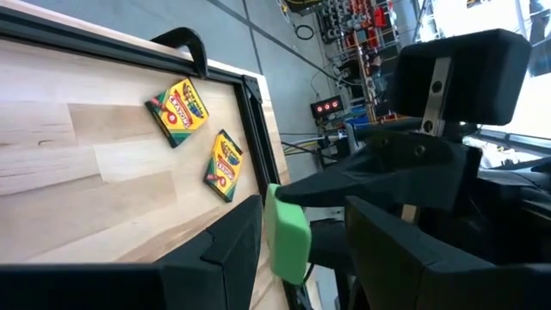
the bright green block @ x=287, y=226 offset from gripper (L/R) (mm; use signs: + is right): -7
